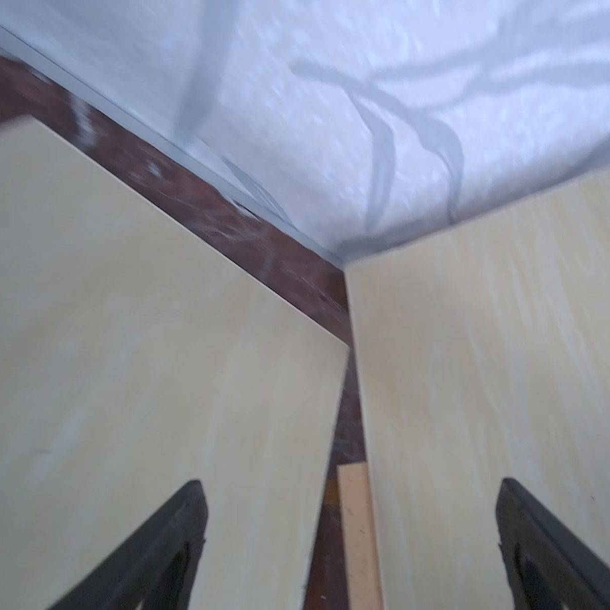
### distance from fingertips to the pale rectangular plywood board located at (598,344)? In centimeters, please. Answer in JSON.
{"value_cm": 21.2}

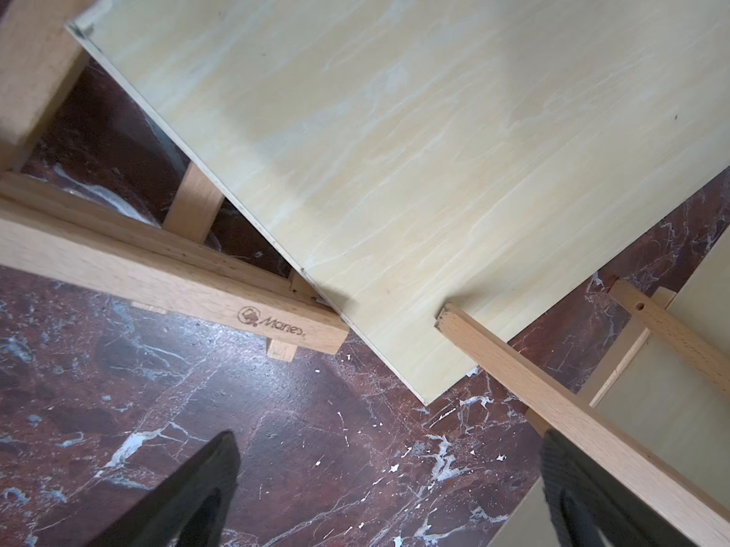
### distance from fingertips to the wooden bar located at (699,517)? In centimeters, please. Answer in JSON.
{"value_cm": 17.4}

